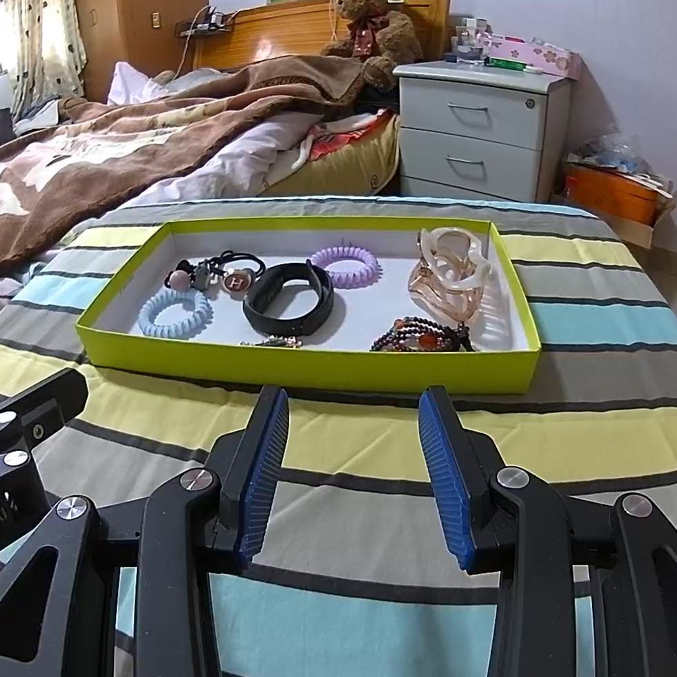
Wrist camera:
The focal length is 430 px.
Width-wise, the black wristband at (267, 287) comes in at 5.7 cm.
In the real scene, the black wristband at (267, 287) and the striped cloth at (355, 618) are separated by 20.9 cm, point to point.
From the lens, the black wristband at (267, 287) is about 28.3 cm away.
